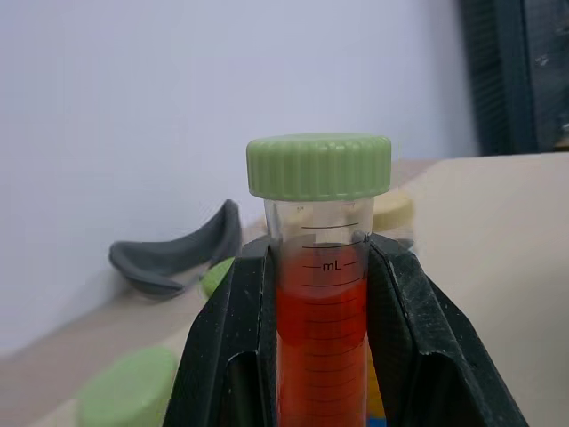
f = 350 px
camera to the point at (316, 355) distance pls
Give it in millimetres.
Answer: 87 mm.
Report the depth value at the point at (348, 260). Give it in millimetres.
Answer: It's roughly 80 mm from the lens.
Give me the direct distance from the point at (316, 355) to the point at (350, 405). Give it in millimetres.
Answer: I'd say 20 mm.
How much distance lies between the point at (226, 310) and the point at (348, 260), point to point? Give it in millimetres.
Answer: approx 30 mm
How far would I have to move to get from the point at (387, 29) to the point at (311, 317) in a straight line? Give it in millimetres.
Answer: Roughly 887 mm in a straight line.
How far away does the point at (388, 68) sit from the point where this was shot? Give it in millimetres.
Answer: Depth: 823 mm.
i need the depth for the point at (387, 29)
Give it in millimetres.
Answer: Approximately 810 mm.
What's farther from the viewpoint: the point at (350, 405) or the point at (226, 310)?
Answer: The point at (350, 405) is further away.
